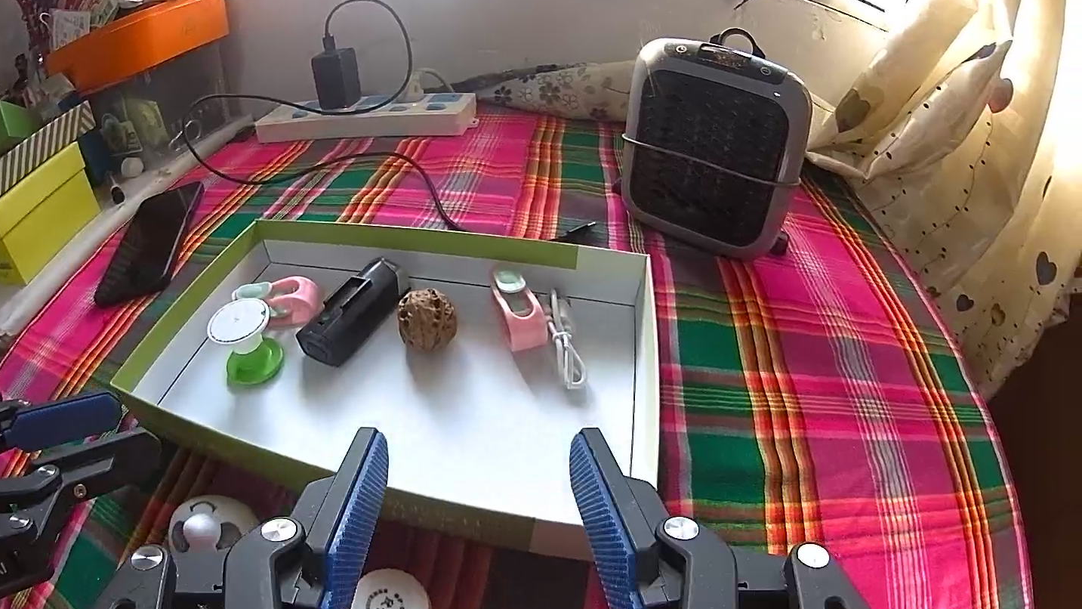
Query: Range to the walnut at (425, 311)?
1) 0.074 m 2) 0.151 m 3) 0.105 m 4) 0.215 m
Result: 4
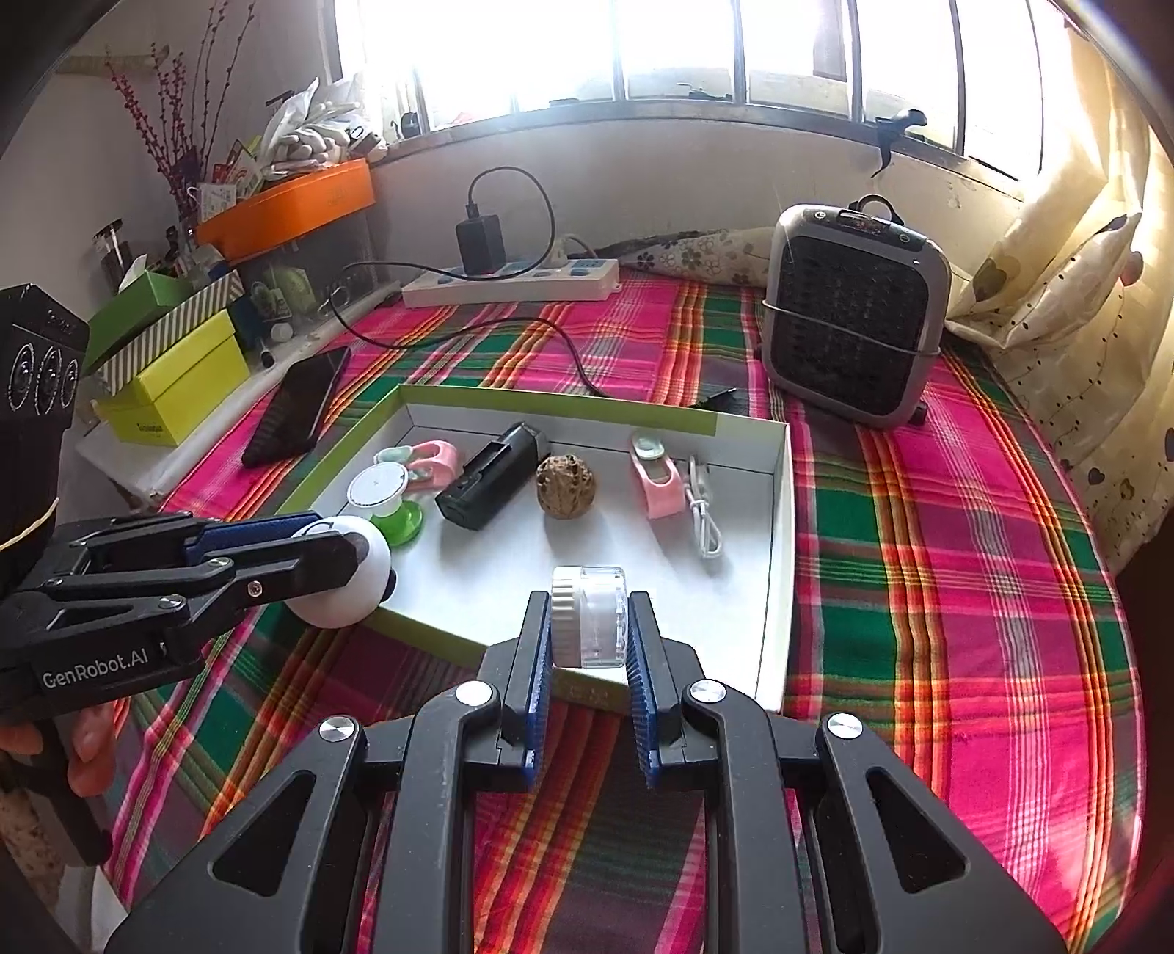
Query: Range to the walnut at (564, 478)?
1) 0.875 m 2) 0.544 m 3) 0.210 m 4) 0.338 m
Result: 3
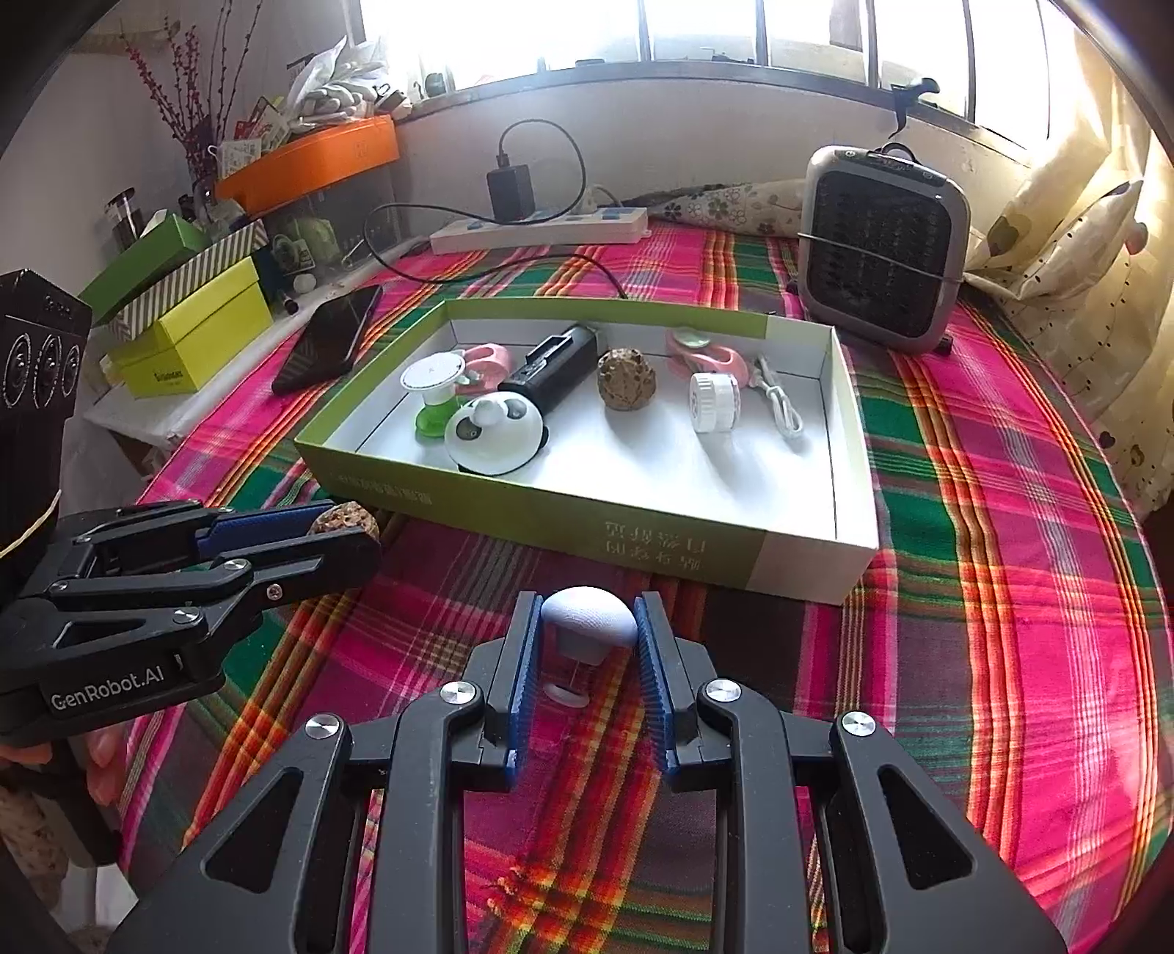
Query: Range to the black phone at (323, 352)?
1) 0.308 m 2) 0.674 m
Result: 1
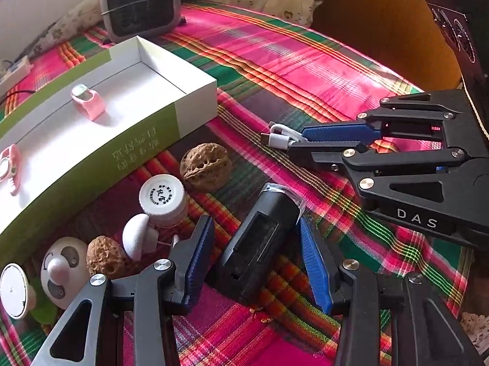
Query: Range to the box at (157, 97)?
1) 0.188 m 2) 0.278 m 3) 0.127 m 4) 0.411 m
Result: 1
